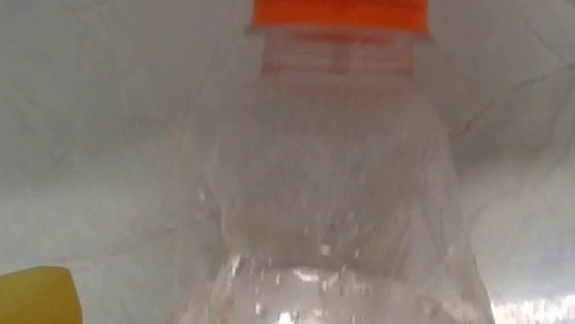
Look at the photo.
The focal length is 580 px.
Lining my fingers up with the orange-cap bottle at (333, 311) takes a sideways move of three millimetres to the left.
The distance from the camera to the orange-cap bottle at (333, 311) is eighty millimetres.
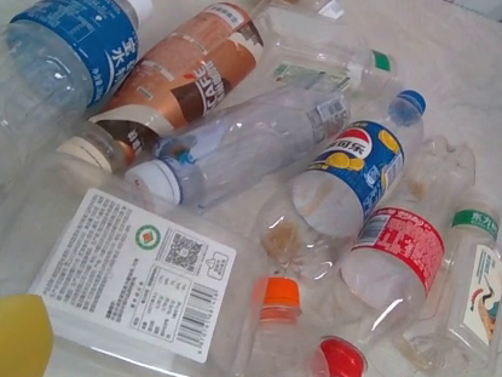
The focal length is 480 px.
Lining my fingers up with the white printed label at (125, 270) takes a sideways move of seventy-seven millimetres to the left.
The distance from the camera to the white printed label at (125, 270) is two hundred twenty-seven millimetres.
